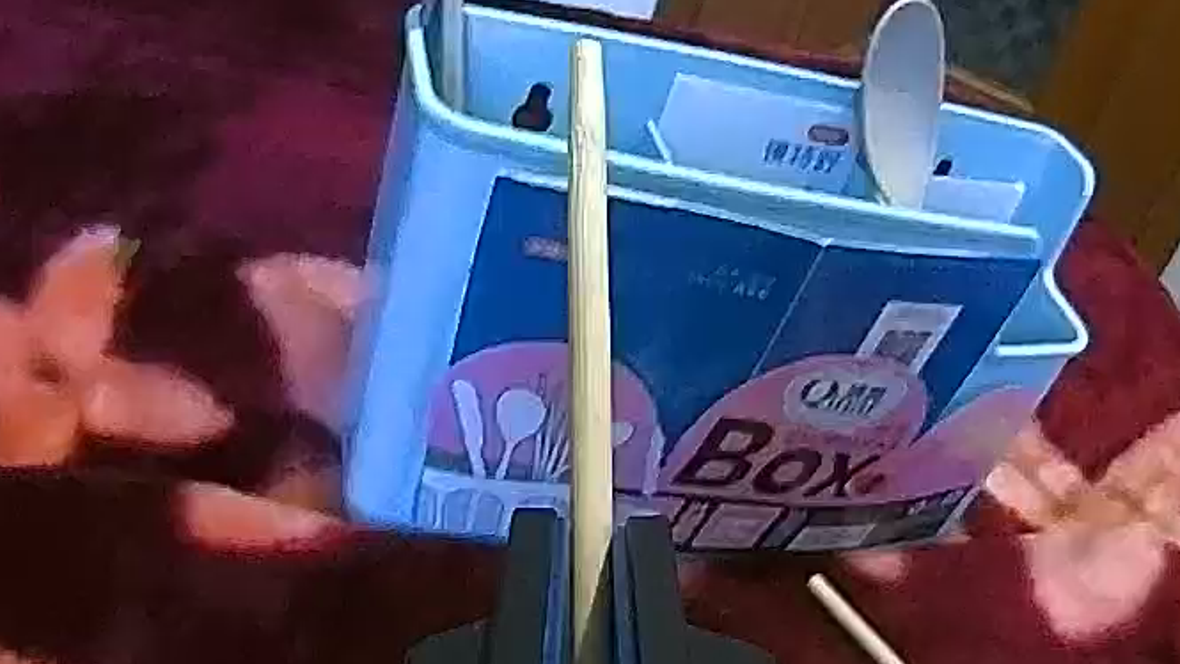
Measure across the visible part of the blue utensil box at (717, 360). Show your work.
Actual size ≈ 12.6 cm
Opposite edges: (689, 547), (763, 63)
Size in the image = √((763 - 689)² + (547 - 63)²) = 490 px
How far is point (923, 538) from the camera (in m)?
0.321
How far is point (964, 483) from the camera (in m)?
0.304
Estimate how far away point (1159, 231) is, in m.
1.497
